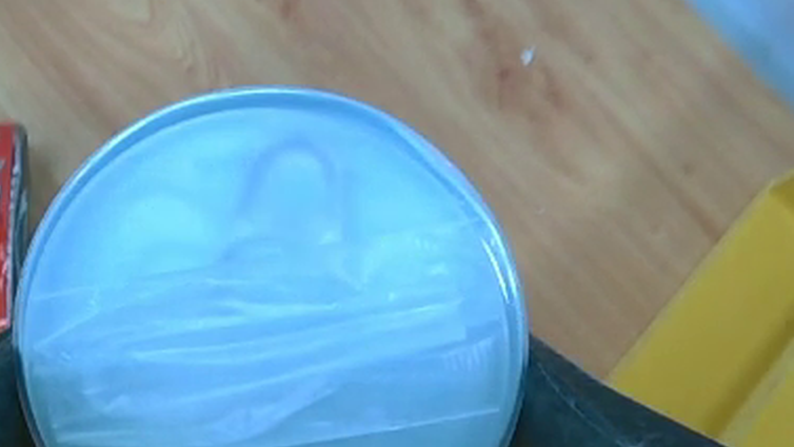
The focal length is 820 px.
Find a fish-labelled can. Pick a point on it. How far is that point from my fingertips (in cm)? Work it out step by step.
Where the fingertips would meet: pixel (272, 338), depth ≈ 14.9 cm
Fish-labelled can: pixel (274, 332), depth ≈ 11.9 cm
Ahead = object depth - fingertip depth = 11.9 - 14.9 = -3.0 cm
Right of the fingertips ≈ 0.2 cm
Down from the fingertips ≈ -0.5 cm
Distance = √(ahead² + right² + down²) = √((-3.0)² + 0.2² + (-0.5)²) = 3.0 cm
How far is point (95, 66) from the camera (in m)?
0.55
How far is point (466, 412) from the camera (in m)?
0.12
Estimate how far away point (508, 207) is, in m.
0.55
